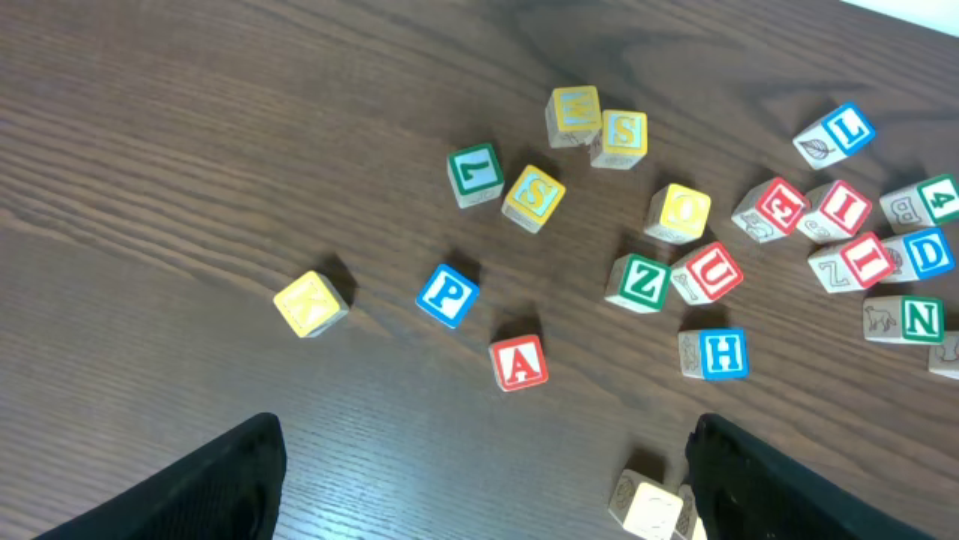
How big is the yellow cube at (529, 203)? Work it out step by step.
Actual span ≈ 3.7 cm
Edge pixels: (517, 223), (548, 175)
Span in the image = √((548 − 517)² + (223 − 175)²) = 57 px
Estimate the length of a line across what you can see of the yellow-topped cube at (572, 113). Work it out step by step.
Actual span ≈ 3.8 cm
Edge pixels: (570, 87), (576, 145)
Span in the image = √((576 − 570)² + (145 − 87)²) = 58 px
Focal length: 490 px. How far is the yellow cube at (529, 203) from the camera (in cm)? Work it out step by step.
Depth = focal length × actual span / span in the image = 490 × 3.7 / 57 = 31.8 cm
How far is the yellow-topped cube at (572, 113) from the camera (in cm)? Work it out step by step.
Depth = focal length × actual span / span in the image = 490 × 3.8 / 58 = 32.1 cm
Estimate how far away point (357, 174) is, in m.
0.339
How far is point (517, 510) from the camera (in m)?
0.316
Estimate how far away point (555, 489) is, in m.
0.320
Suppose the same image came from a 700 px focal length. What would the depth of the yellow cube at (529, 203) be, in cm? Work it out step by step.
Depth = focal length × actual span / span in the image = 700 × 3.7 / 57 = 45.4 cm
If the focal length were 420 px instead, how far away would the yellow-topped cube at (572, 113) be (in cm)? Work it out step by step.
Depth = focal length × actual span / span in the image = 420 × 3.8 / 58 = 27.5 cm
